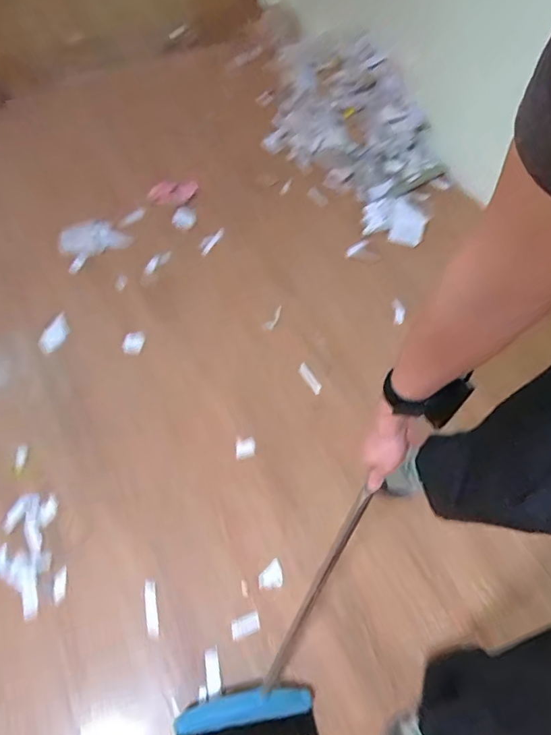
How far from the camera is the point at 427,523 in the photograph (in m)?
1.060

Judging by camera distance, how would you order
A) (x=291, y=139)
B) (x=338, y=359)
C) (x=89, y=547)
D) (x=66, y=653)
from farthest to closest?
(x=291, y=139) → (x=338, y=359) → (x=89, y=547) → (x=66, y=653)

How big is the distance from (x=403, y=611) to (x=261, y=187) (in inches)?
56.69

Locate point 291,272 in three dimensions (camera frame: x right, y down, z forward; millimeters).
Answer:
(55, -318, 1550)

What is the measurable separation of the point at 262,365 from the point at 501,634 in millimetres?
845

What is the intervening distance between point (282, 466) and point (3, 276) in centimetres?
98.2

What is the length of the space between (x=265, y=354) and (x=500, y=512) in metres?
0.843

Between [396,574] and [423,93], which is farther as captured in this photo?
[423,93]

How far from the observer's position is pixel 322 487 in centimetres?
111.3

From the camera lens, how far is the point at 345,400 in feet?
4.070

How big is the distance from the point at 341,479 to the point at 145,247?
0.952 m

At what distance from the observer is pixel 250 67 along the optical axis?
233.6 cm

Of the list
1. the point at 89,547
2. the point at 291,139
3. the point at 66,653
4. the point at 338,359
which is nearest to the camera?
the point at 66,653

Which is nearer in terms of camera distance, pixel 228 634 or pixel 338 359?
pixel 228 634

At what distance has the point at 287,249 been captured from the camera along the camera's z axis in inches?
62.73

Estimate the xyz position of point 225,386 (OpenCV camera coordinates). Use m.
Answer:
(-0.134, 0.050, 1.256)

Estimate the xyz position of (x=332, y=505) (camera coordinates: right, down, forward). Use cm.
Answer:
(13.5, 32.8, 109.8)

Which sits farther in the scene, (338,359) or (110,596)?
(338,359)

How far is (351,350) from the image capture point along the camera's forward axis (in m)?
1.369

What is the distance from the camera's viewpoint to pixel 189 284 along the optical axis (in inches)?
58.51

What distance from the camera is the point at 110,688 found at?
91.2 centimetres

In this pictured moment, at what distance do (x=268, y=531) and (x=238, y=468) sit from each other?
0.533 ft

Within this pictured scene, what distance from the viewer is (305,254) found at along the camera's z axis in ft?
5.194
